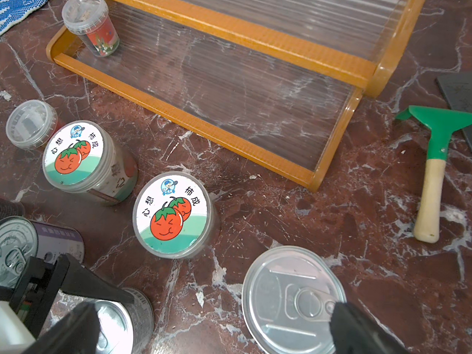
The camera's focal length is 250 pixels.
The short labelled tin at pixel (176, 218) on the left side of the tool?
Yes.

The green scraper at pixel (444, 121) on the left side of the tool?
No.

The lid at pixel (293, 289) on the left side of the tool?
No.

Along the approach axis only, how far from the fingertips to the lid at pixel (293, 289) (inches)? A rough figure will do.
The axial distance from the jaws to the lid at pixel (293, 289) is 3 inches.

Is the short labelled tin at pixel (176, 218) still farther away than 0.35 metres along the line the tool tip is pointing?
No.

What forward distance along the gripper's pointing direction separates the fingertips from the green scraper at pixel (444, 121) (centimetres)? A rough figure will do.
Looking down the gripper's axis, the fingertips are behind the green scraper at pixel (444, 121) by 22 centimetres.

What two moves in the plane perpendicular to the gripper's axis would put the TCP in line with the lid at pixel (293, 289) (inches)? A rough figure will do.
The in-plane displacement from the gripper axis to the lid at pixel (293, 289) amounts to 2 inches to the right and 3 inches down.

